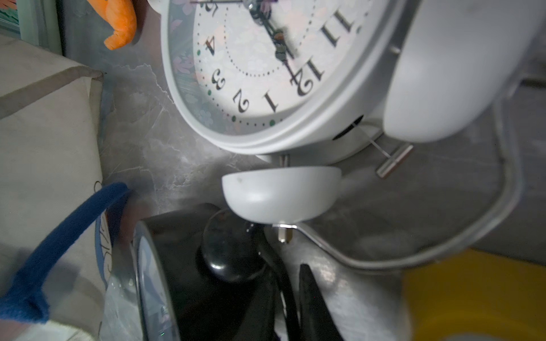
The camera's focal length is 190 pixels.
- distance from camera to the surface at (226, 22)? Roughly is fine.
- About 9 cm
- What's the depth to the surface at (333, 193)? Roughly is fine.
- About 7 cm
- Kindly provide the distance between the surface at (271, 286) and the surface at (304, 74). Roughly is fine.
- About 8 cm
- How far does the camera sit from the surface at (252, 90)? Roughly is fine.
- About 8 cm
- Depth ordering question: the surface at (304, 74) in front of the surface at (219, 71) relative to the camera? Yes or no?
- Yes
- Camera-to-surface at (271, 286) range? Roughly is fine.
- About 8 cm
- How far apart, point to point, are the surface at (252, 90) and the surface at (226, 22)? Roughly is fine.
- About 4 cm
